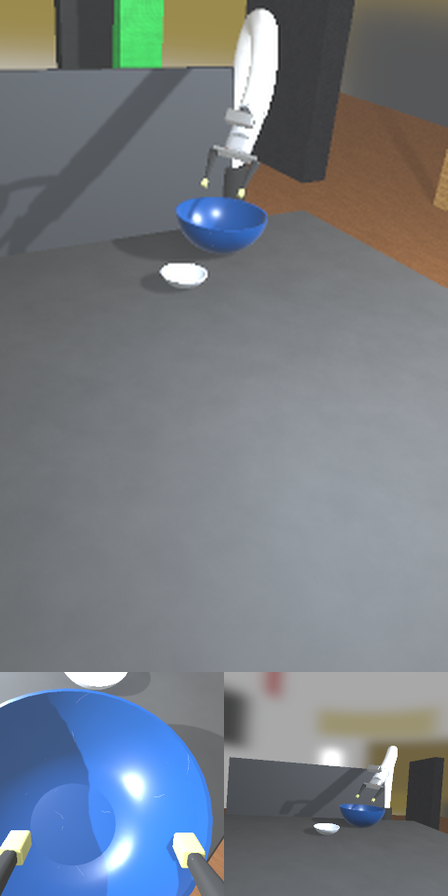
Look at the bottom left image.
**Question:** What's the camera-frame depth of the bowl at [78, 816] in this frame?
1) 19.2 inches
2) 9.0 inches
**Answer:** 2

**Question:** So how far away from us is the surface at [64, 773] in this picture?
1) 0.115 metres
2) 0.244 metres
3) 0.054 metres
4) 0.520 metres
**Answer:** 2

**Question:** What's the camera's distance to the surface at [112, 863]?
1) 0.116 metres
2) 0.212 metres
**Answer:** 2

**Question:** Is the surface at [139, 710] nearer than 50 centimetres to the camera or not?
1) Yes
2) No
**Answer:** 1

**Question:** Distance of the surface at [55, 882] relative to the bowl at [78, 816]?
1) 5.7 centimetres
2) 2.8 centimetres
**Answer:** 1

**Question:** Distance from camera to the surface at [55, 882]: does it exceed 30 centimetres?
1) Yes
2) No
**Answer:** 2

